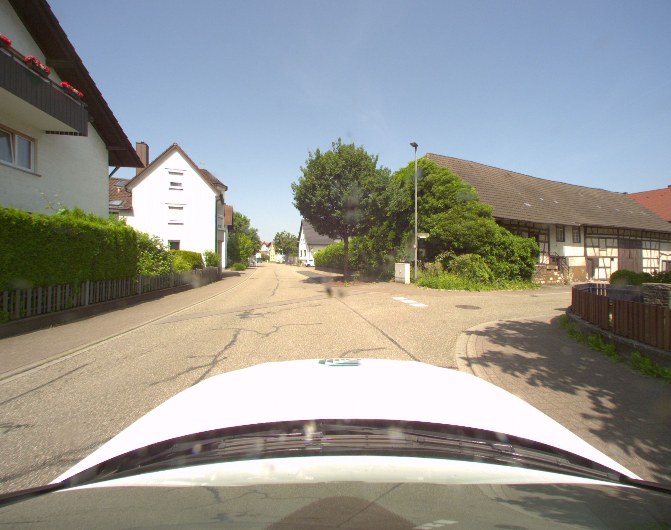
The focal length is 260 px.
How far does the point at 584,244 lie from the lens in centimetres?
1991

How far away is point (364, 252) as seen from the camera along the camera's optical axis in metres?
22.2

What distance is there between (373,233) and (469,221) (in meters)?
8.92

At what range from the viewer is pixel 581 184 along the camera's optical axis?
26568mm

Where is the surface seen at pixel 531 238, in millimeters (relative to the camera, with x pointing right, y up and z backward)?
(11560, 1564, -15463)

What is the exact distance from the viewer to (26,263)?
18.4 ft

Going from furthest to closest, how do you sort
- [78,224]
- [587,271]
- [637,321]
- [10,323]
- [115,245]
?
[587,271] → [115,245] → [78,224] → [10,323] → [637,321]

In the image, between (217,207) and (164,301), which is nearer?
(164,301)

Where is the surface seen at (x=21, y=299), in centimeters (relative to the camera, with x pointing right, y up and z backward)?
(-655, -71, -553)

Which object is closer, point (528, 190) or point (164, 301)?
point (164, 301)

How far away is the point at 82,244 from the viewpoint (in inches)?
272

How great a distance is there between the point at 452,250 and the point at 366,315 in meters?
9.92

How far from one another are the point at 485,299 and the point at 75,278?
13147 millimetres

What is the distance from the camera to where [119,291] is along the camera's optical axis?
27.8 ft

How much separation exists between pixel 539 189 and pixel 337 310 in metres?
23.0

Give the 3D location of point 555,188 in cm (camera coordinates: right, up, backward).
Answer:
(1935, 664, -2298)

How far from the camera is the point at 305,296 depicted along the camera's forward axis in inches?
424

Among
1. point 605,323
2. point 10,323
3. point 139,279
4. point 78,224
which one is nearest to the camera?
point 605,323

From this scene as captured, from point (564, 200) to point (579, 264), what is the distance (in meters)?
5.51

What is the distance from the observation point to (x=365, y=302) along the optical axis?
9139 mm

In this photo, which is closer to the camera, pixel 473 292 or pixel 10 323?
pixel 10 323

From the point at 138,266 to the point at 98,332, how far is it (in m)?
4.17

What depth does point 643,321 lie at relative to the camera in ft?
11.3
